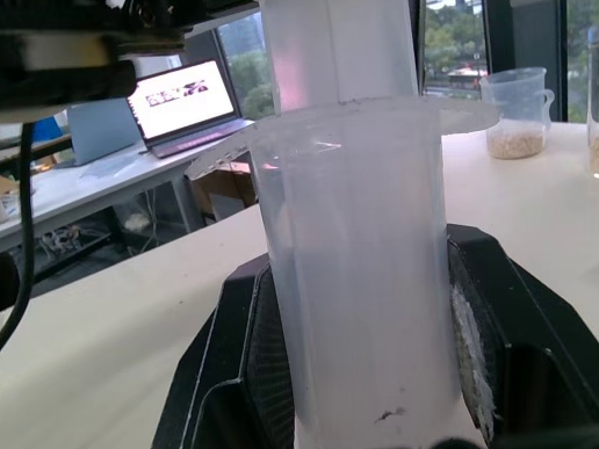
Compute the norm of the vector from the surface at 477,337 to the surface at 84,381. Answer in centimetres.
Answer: about 30.0 centimetres
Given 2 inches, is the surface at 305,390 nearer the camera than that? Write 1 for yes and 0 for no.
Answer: 0
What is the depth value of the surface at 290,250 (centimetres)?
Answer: about 7.7 centimetres
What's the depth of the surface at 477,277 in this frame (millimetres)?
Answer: about 70 millimetres
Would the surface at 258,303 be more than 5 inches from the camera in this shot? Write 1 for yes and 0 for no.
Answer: 0
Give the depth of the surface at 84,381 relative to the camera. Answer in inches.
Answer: about 11.8 inches
